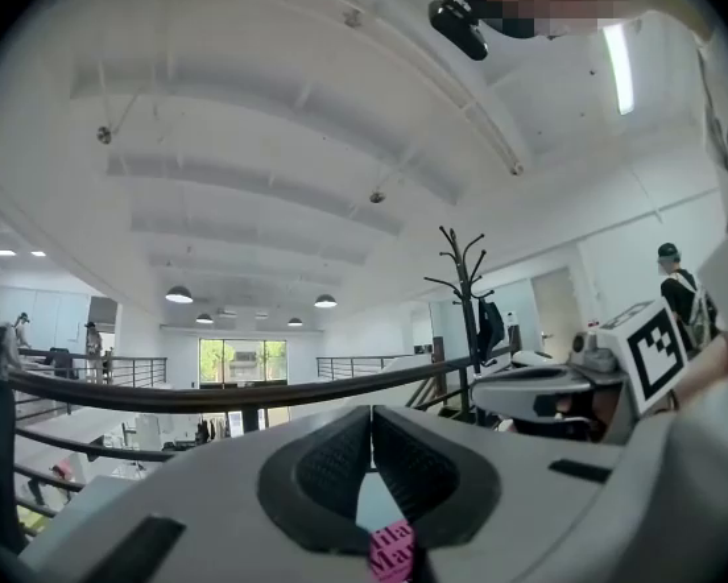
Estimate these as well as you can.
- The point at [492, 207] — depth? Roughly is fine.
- I'd say 285 cm.
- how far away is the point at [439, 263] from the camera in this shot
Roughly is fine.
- Depth: 366 cm.
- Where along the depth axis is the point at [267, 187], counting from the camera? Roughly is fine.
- It's roughly 305 cm from the lens.
